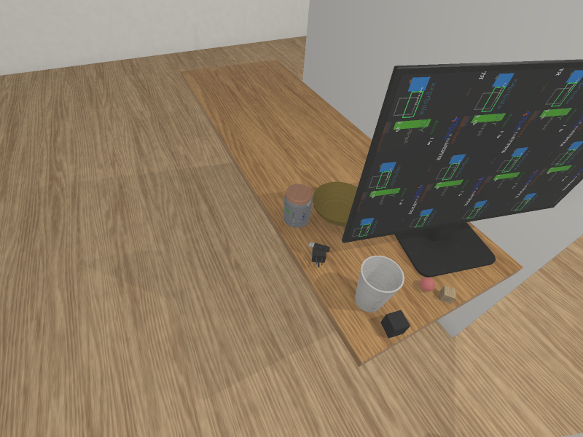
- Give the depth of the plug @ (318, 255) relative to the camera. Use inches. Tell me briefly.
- Maybe 26.8 inches.
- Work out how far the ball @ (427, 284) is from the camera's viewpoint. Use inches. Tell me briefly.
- That's 25.5 inches.
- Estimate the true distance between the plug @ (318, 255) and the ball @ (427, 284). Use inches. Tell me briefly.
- roughly 9.7 inches
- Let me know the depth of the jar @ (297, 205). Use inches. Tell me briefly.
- It's about 27.9 inches away.
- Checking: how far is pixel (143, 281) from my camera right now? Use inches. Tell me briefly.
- Pixel (143, 281) sits about 53.9 inches away.
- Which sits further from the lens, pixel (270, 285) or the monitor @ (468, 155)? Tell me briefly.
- Looks like pixel (270, 285).
